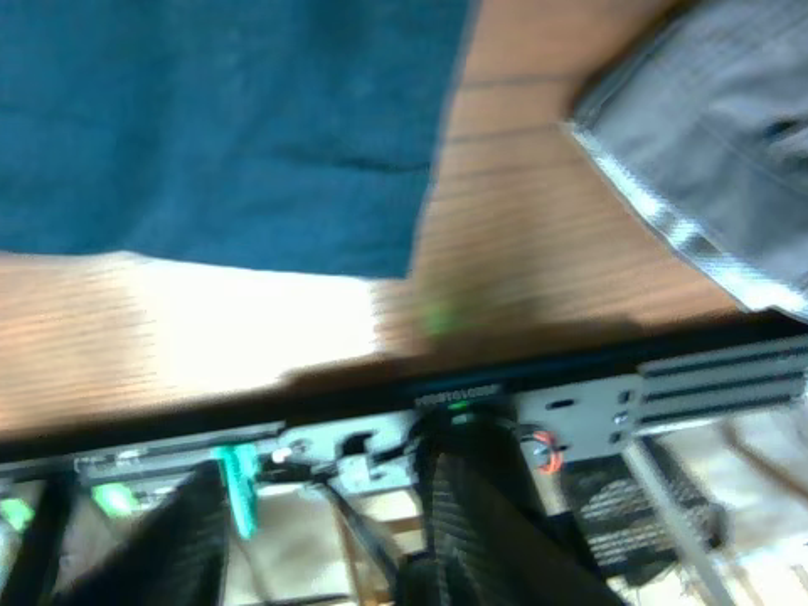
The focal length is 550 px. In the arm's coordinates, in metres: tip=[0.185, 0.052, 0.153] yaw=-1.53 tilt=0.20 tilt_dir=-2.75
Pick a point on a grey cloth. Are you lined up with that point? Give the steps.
Grey cloth: at (722, 123)
Where the gripper would land: (302, 157)
Error right in the image ≈ 0.163 m
Error up in the image ≈ 0.018 m
Image right, in the arm's axes = (cos(yaw), sin(yaw)) = (cos(-1.53), sin(-1.53)) = (0.041, -0.999)
Image up, in the arm's axes = (-sin(yaw), cos(yaw)) = (0.999, 0.041)
Move = error right · image right + error up · image up = 0.163 · (0.041, -0.999) + 0.018 · (0.999, 0.041) = (0.025, -0.162) m
New position = tip + move = (0.185, 0.052) + (0.025, -0.162) = (0.210, -0.110) m
Distance to move = √(0.025² + (-0.162)²) = 0.164 m
Lined up (within 0.02 m)? 0.164 ≥ 0.02, so no
